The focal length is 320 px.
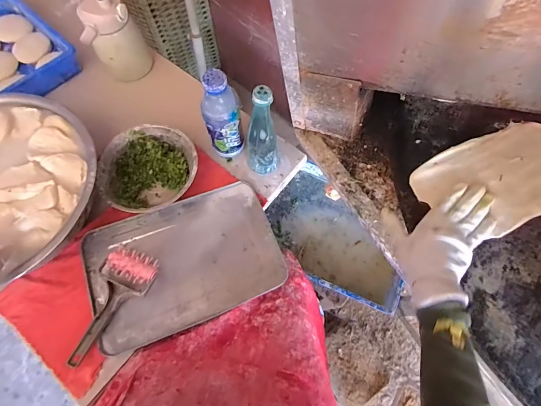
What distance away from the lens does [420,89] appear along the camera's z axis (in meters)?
0.425

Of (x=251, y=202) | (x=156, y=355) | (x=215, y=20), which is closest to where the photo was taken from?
(x=156, y=355)

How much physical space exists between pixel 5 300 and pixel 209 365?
1.269ft

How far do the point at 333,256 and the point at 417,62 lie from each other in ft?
2.011

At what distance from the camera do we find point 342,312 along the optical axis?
4.346 feet

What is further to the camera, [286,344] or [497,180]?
[286,344]

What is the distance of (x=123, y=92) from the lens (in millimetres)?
829

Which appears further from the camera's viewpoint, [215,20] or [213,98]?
[215,20]

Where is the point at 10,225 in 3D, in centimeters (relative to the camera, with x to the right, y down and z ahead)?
(-45.0, 3.8, 58.0)

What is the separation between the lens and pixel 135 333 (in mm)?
583

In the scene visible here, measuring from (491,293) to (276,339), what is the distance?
0.343 meters

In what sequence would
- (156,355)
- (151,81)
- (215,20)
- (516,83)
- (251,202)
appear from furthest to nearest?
(215,20)
(151,81)
(251,202)
(156,355)
(516,83)

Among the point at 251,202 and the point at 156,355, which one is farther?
the point at 251,202

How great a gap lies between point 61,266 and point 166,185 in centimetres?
24.5

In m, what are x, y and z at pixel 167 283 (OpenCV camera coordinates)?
(-0.191, 0.148, 0.615)

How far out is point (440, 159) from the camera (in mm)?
503

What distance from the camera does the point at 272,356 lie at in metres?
0.557

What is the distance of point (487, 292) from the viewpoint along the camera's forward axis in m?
0.450

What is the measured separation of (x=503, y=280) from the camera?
1.474 feet

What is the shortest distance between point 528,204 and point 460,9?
322 millimetres

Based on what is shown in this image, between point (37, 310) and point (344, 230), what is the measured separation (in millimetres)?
723

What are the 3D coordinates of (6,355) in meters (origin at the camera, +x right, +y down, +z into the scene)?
(-1.009, 0.582, 1.304)

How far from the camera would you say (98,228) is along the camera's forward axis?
2.110 ft
